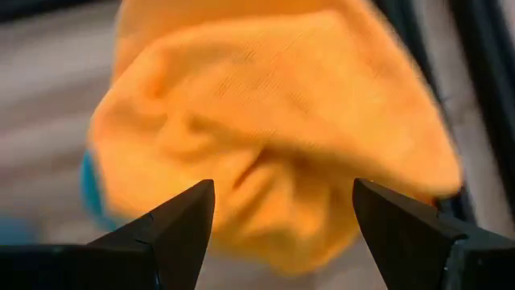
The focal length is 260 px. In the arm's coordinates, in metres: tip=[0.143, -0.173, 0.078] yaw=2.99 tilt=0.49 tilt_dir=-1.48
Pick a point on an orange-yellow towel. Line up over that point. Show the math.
Orange-yellow towel: at (269, 100)
Where the gripper would land: (291, 185)
Error right in the picture ≈ -0.013 m
Error up in the picture ≈ 0.054 m
Picture right, in the arm's axes = (cos(yaw), sin(yaw)) = (cos(2.99), sin(2.99)) = (-0.989, 0.151)
Picture up, in the arm's axes = (-sin(yaw), cos(yaw)) = (-0.151, -0.989)
Move = error right × picture right + error up × picture up = -0.013 × (-0.989, 0.151) + 0.054 × (-0.151, -0.989) = (0.005, -0.055) m
Target = tip + move = (0.143, -0.173) + (0.005, -0.055) = (0.148, -0.228) m
Distance to move = √(0.005² + (-0.055)²) = 0.055 m
Lined up before moving (within 0.02 m)? 0.055 ≥ 0.02, so no
